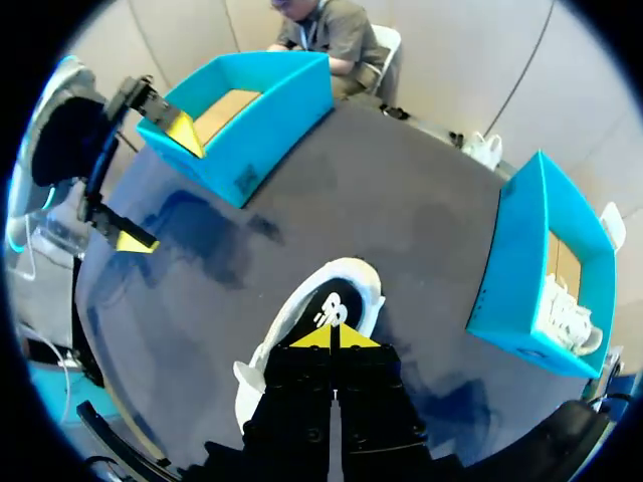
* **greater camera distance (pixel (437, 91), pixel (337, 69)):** pixel (437, 91)
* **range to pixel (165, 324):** 27cm
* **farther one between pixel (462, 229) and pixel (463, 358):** pixel (462, 229)
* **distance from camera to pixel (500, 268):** 24cm
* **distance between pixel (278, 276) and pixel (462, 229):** 30cm
